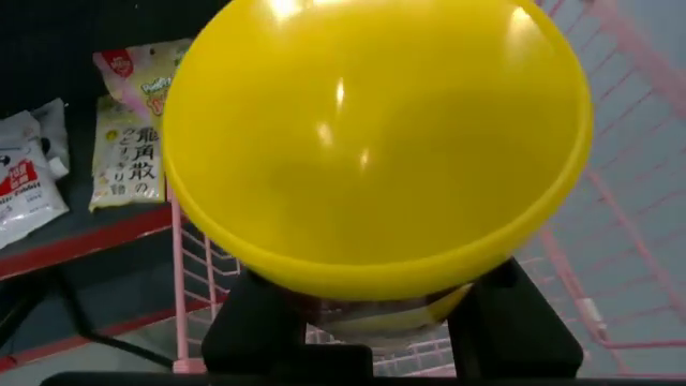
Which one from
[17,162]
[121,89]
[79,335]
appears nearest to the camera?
[121,89]

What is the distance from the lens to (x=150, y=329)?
3.207 ft

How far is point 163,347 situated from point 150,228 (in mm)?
527

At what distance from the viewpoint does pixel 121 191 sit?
588 millimetres

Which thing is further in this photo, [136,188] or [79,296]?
[79,296]

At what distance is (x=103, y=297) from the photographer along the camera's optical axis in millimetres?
954

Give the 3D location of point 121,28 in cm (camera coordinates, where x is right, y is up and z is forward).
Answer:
(-38.4, 29.7, 61.4)

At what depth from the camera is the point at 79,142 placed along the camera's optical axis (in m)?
0.67

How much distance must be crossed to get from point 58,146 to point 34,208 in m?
0.12

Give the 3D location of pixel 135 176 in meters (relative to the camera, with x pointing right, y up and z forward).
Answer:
(-0.347, 0.035, 0.595)

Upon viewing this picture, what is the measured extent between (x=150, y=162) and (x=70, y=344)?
0.70m

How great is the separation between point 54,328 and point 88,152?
23.52 inches

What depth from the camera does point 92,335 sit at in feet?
3.06

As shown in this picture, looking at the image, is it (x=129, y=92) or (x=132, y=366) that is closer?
(x=129, y=92)

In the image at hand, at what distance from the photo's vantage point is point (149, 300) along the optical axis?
3.065 feet

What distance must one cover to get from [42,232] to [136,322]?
426 mm

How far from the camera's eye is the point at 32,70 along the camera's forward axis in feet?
2.11

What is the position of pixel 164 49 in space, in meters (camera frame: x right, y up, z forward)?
(-0.238, 0.199, 0.473)

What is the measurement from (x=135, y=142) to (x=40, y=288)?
69.0cm

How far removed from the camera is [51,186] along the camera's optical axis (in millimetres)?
608

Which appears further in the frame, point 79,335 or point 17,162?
point 79,335

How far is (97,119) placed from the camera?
662 millimetres

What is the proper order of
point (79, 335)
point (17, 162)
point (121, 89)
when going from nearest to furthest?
point (121, 89), point (17, 162), point (79, 335)
